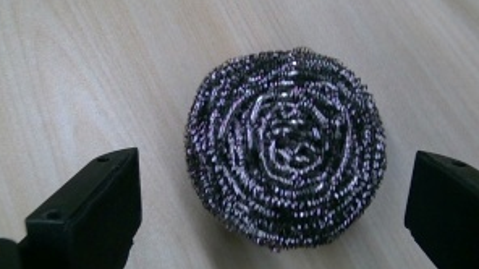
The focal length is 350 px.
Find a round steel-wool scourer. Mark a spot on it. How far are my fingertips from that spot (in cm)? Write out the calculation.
Where the fingertips would meet: at (266, 161), depth ≈ 11.2 cm
Round steel-wool scourer: at (285, 135), depth ≈ 9.8 cm
Forward = object depth − fingertip depth = 9.8 − 11.2 = -1.4 cm
Right of the fingertips ≈ 0.4 cm
Down from the fingertips ≈ -0.8 cm
Distance = √(forward² + right² + down²) = √((-1.4)² + 0.4² + (-0.8)²) = 1.7 cm
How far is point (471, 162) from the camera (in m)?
0.130
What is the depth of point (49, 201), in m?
0.068
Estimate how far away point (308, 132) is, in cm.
9.8
